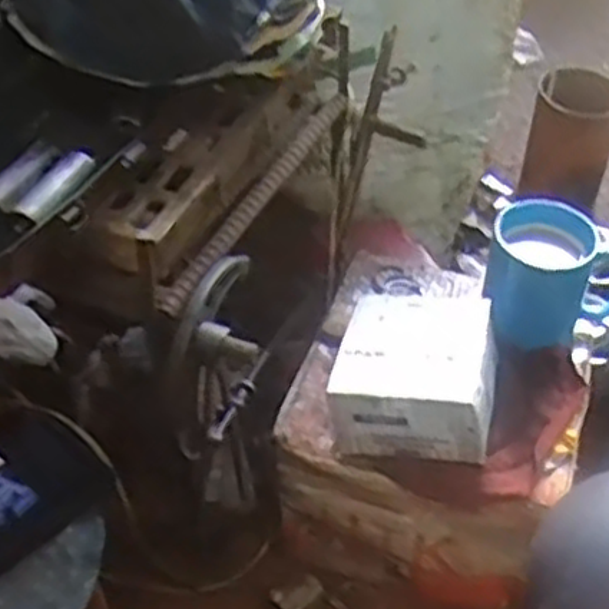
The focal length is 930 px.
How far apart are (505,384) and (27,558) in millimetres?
340

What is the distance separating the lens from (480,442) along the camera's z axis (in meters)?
0.623

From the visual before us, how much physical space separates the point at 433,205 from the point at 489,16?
209 mm

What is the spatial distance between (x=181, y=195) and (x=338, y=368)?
0.157m

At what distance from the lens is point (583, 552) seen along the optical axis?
12.17 inches

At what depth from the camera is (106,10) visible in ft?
1.866

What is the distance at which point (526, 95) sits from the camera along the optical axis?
1.318 metres

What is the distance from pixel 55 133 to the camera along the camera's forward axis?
598 millimetres

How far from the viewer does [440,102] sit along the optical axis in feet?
3.345

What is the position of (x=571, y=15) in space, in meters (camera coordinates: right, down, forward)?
(0.418, -0.450, 1.442)

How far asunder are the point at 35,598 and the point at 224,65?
33.7 cm

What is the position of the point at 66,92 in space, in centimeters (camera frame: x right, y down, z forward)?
(-13.8, -12.5, 60.0)

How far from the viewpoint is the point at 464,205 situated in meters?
1.105

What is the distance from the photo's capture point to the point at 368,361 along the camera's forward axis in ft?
2.114

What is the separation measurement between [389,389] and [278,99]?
22.6 cm

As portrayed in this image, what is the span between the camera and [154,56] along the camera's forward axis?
580 millimetres

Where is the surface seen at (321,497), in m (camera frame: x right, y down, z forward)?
(0.014, 0.147, 0.699)

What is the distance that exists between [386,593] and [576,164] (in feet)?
1.898
